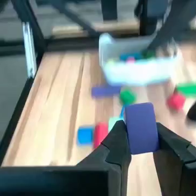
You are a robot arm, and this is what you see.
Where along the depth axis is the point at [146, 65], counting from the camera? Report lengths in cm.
41.0 cm
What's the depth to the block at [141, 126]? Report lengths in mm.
87 mm
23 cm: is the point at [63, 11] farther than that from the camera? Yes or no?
yes
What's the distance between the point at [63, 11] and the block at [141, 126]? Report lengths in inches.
19.8 in
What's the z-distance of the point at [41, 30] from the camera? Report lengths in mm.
582 mm
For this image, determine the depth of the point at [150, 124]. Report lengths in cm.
8.7 cm
